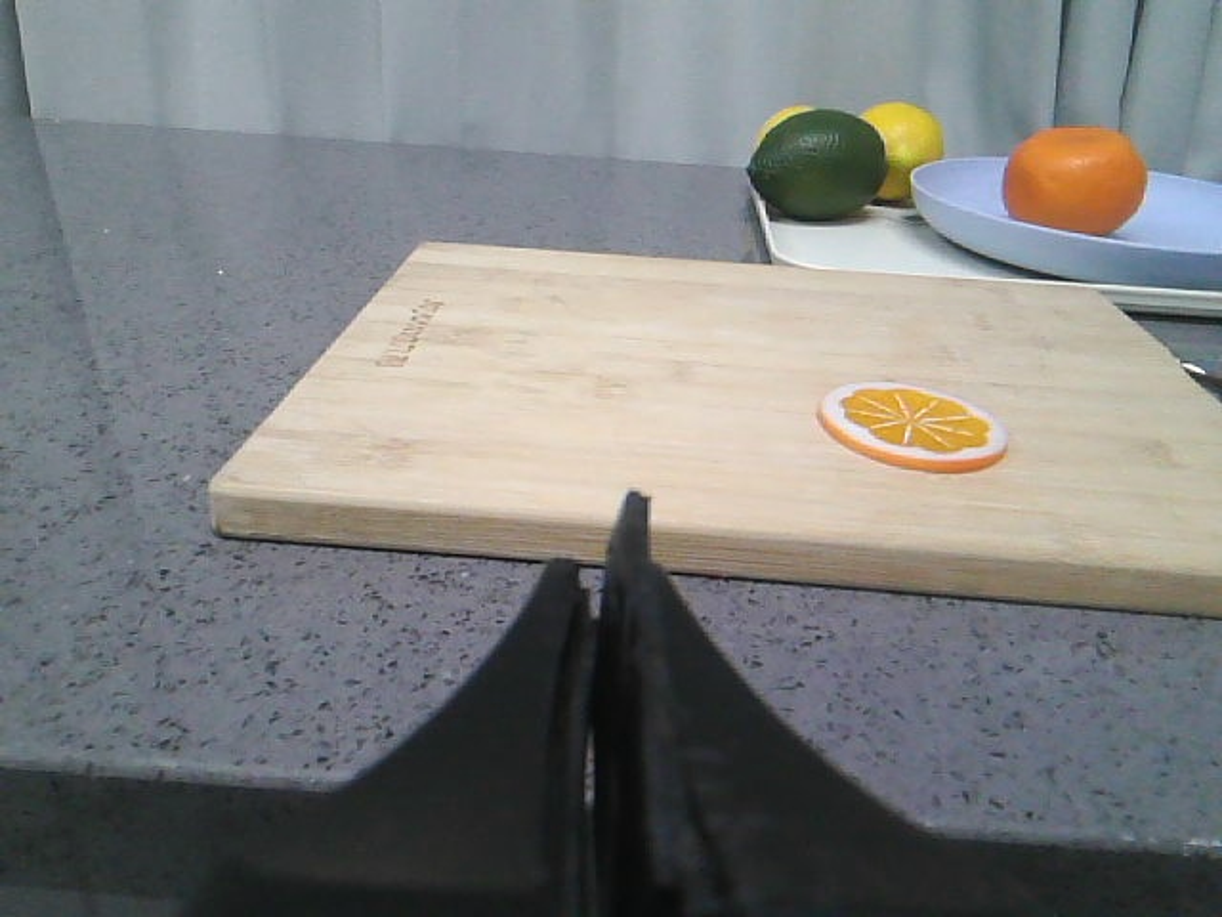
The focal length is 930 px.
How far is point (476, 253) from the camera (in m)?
0.45
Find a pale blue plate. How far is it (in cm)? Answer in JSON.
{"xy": [1173, 218], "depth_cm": 60.3}
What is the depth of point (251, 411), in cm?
32.8
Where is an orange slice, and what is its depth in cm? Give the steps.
Pixel: (902, 425)
Opposite edges: (819, 408), (1006, 446)
Apparent span = √((1006 − 819)² + (446 − 408)²) = 191 px
True span ≈ 5.7 cm
Distance = focal length × true span ÷ apparent span = 930 × 5.7 ÷ 191 = 27.8 cm
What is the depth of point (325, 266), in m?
0.47
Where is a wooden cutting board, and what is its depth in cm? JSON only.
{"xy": [510, 390], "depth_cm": 31.7}
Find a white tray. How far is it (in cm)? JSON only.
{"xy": [888, 239], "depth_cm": 57.2}
